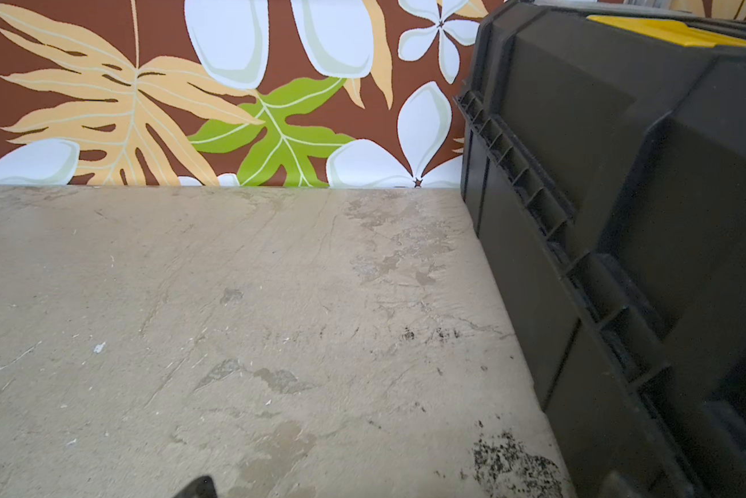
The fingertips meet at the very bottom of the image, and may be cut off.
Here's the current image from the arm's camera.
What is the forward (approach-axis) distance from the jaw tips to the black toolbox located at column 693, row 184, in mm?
Estimated 63 mm.
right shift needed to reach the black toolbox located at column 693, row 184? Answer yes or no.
Yes.
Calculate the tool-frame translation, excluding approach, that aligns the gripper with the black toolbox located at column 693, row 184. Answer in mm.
Move 92 mm to the right and 57 mm up.
